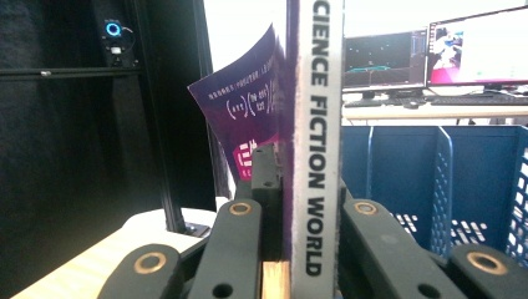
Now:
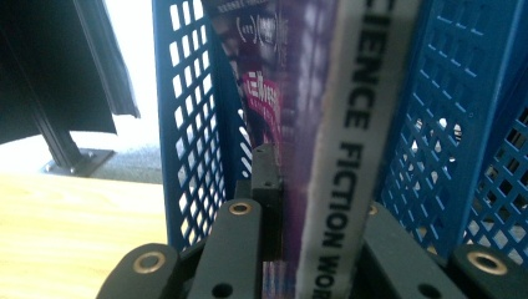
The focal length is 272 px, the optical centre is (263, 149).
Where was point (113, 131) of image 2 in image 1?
[214, 210]
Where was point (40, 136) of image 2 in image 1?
[162, 209]
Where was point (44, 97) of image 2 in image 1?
[171, 180]
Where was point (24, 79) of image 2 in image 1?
[163, 167]
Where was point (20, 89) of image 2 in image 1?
[159, 174]
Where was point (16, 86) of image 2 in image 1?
[157, 172]
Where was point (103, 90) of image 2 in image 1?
[213, 177]
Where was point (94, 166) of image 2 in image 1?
hidden
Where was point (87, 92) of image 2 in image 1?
[201, 178]
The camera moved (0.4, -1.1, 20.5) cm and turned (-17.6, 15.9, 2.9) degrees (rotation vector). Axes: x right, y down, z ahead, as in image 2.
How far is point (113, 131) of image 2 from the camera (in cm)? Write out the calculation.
In image 1: (214, 210)
Lens distortion: small
With the camera's turn undone = (214, 210) rotated by (17.6, -15.9, -2.9) degrees = (133, 131)
Disparity in x = 133 - 113 = 20 px
Pixels from centre = 133 - 263 = -130 px
Depth = (focal length × move right - pixels from centre × move ahead) / disparity = (272 × 0.4 - (-130) × 20.5) / 20 = (108.8 - (-2665)) / 20 = 2773.8 / 20 = 138.7 cm
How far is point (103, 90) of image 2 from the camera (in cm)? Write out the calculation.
In image 1: (213, 177)
Lens distortion: small
With the camera's turn undone = (213, 177) rotated by (17.6, -15.9, -2.9) degrees = (126, 96)
Disparity in x = 126 - 103 = 23 px
Pixels from centre = 126 - 263 = -137 px
Depth = (focal length × move right - pixels from centre × move ahead) / disparity = (272 × 0.4 - (-137) × 20.5) / 23 = (108.8 - (-2808.5)) / 23 = 2917.3 / 23 = 126.8 cm
